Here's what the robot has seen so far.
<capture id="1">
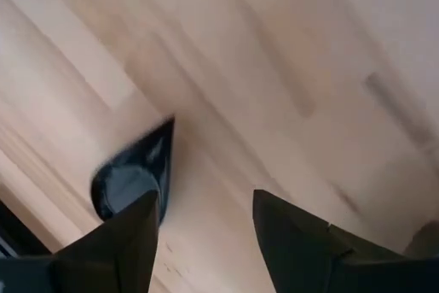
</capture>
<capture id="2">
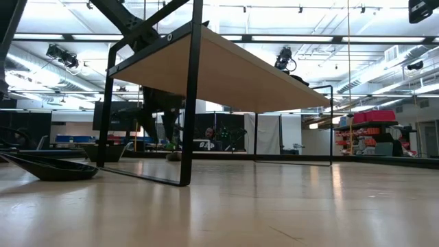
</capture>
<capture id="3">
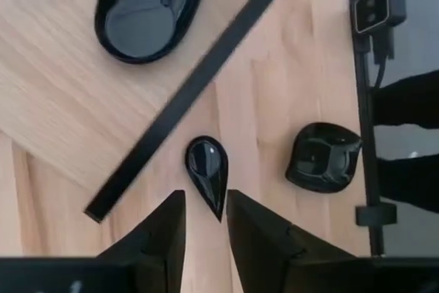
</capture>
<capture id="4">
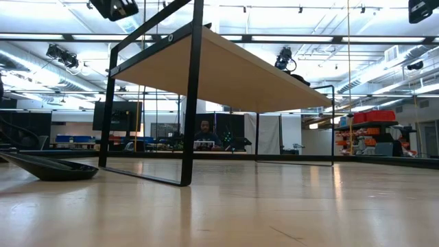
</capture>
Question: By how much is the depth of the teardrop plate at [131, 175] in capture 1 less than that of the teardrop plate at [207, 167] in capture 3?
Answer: 15.8 cm

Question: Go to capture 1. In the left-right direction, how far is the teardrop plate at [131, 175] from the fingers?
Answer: 4.0 cm left

